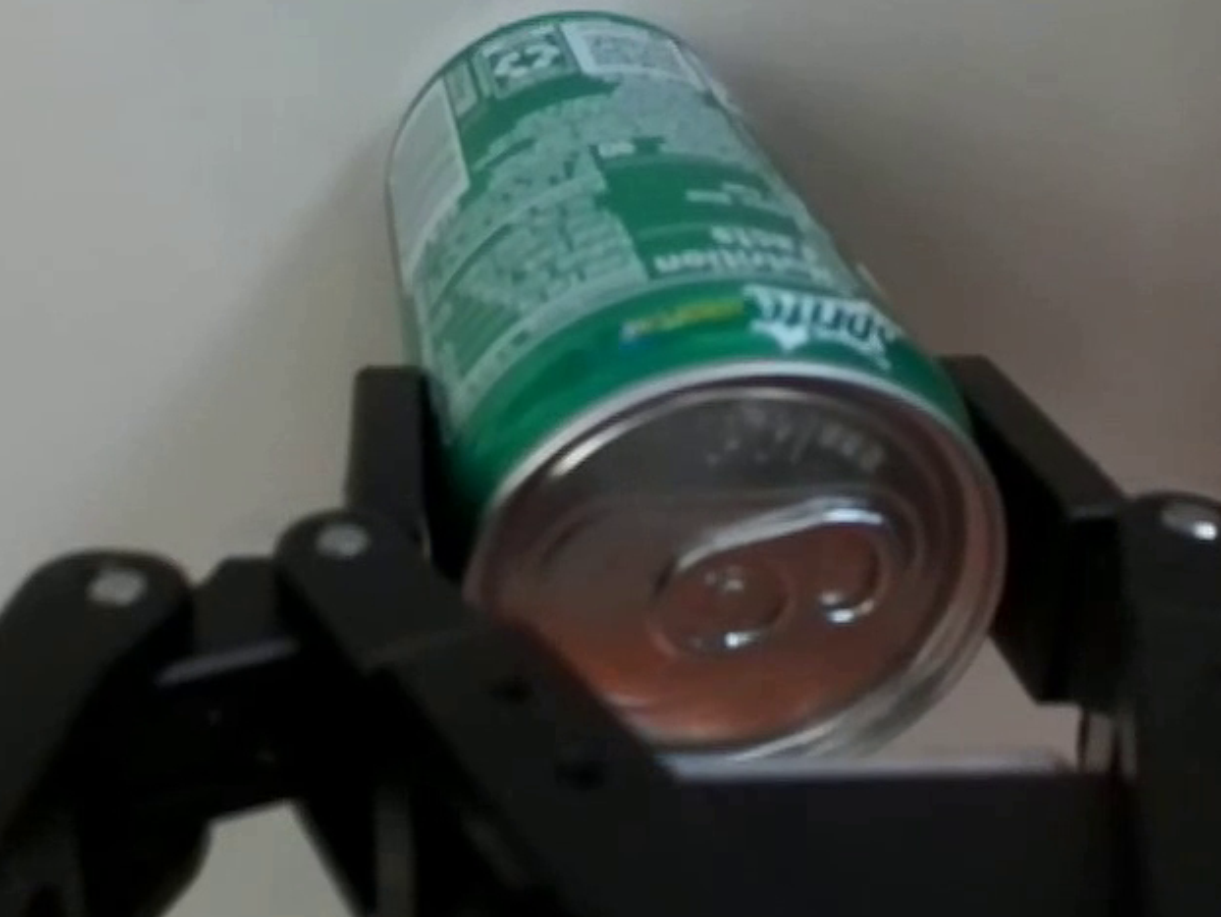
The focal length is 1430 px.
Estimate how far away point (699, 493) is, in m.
0.137
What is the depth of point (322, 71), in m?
0.219
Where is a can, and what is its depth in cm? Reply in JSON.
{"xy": [717, 466], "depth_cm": 13.6}
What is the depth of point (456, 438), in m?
0.148
